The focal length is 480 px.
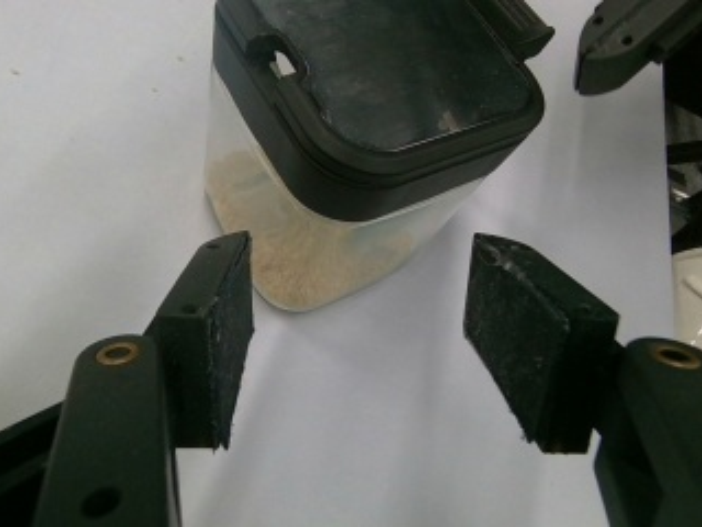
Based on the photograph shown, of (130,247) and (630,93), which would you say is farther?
(630,93)

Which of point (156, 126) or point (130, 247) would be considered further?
point (156, 126)

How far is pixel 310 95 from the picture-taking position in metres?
0.11

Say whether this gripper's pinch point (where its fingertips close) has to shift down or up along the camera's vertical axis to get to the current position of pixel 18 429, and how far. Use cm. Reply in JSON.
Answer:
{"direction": "down", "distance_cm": 2.1}

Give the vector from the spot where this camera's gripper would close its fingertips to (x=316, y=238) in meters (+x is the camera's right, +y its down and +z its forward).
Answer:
(-0.010, -0.009, 0.017)

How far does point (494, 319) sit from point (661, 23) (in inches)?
4.58

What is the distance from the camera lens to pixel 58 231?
0.524ft

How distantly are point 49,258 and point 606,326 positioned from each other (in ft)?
0.54

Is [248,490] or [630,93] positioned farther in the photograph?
[630,93]

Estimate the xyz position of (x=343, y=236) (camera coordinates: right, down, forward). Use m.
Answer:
(-0.002, -0.007, 0.128)

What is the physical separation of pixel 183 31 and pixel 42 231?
12.0cm

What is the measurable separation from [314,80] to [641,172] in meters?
0.23

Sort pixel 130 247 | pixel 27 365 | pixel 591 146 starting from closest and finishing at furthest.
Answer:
pixel 27 365 < pixel 130 247 < pixel 591 146

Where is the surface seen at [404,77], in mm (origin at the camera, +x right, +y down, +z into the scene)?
(13, -47, 121)

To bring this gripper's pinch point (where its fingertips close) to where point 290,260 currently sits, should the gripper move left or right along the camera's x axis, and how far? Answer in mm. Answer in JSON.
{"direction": "left", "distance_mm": 19}

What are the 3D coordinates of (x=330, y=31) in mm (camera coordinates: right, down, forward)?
(-5, -59, 120)

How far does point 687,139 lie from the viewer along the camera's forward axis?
4.711ft

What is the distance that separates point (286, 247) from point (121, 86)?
0.12m

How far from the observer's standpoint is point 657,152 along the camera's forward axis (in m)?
0.29

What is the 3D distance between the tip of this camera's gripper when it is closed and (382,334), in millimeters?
75

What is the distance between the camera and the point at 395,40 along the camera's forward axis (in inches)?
4.97

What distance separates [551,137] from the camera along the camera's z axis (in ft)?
0.87

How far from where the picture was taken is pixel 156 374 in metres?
0.06

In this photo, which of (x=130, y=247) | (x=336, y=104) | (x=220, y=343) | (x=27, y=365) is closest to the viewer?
(x=220, y=343)

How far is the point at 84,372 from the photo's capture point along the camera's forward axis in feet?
0.21

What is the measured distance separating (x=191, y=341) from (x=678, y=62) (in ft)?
4.96

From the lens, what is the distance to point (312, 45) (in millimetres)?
117
